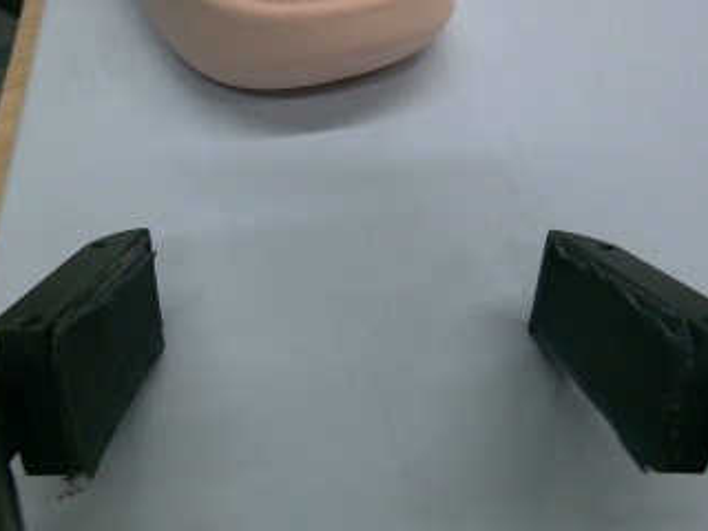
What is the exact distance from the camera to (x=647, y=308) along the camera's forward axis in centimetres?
7.4

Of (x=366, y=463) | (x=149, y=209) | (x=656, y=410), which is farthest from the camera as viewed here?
(x=149, y=209)

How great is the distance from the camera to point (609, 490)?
0.286ft

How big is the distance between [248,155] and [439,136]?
0.05 meters

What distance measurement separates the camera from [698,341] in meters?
0.07

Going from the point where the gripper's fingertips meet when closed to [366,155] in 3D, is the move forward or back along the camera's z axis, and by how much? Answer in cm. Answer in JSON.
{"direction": "forward", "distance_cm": 1.8}

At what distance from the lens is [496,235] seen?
0.12 m

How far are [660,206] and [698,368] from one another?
7.6 cm

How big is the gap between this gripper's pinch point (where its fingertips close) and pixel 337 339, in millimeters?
12

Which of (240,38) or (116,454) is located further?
(240,38)

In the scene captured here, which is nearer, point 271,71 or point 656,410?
point 656,410

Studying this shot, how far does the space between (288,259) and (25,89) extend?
0.10 meters

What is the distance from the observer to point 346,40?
0.13 meters

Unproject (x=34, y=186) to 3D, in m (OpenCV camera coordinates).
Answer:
(-0.083, -0.020, 0.118)

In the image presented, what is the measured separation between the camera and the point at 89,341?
0.228 ft

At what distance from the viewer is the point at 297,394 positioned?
91mm

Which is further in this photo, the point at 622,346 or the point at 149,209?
the point at 149,209

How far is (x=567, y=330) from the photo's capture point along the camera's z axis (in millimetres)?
91

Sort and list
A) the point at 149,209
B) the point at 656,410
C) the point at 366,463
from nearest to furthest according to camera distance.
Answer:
1. the point at 656,410
2. the point at 366,463
3. the point at 149,209

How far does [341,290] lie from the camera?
11.3 cm

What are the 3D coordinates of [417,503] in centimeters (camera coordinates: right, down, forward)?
(1.2, 4.6, 9.3)

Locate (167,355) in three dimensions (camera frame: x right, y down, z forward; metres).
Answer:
(-0.037, 0.018, 0.093)

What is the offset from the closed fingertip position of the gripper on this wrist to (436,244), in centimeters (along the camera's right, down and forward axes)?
(2.0, -1.3, 0.6)

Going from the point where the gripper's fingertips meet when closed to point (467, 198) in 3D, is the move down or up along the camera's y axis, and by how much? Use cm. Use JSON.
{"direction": "up", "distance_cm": 2.5}

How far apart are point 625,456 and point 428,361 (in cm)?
3.9

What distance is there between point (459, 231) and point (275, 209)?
0.05 meters
